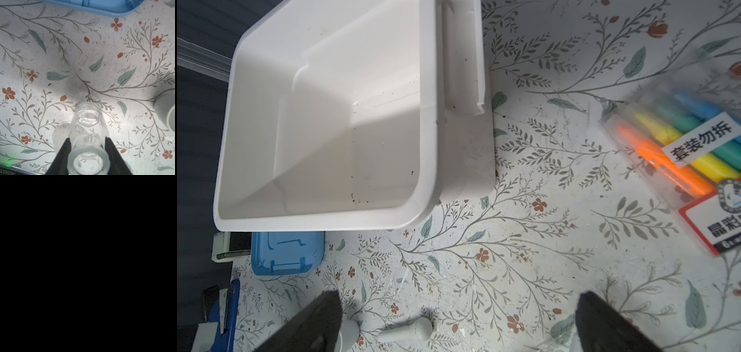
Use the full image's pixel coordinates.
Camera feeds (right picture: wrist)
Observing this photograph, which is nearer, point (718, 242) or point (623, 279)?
point (718, 242)

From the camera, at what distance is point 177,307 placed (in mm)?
579

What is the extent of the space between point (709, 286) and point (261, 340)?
0.74 metres

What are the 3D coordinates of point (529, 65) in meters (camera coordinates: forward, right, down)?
(0.297, 0.087, -0.129)

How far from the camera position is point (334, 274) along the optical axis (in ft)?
1.43

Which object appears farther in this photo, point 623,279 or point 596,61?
point 596,61

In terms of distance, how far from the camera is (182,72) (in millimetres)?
598

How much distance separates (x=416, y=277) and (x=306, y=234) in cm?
27.3

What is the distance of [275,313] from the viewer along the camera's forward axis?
0.51 meters

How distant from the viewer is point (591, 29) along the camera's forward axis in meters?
0.27

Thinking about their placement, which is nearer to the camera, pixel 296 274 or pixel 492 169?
pixel 492 169

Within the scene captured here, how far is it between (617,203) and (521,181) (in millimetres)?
98

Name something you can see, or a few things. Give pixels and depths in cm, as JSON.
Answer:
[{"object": "marker pack", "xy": [707, 158], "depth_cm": 19.8}]

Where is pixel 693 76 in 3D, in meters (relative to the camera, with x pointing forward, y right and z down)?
(0.217, 0.212, -0.084)

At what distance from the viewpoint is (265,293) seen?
537 mm

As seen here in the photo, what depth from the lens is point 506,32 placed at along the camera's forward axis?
317 mm

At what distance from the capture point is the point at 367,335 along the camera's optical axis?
1.254 ft
